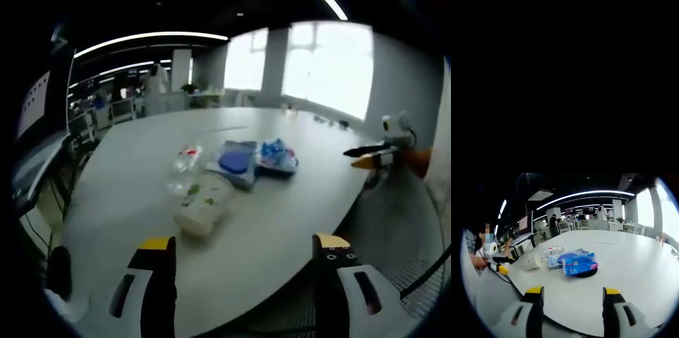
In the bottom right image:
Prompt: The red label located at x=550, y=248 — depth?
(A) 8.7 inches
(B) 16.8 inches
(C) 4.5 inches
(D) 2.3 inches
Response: B

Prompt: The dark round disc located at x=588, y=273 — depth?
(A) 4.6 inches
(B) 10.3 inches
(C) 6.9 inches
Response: B

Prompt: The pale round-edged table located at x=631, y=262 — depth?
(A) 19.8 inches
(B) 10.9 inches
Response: B

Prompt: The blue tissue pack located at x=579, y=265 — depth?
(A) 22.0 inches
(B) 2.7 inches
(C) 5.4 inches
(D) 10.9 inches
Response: D

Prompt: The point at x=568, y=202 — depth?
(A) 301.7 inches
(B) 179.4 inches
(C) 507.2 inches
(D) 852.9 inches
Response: B

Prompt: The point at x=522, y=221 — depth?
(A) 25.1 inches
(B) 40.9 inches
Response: A

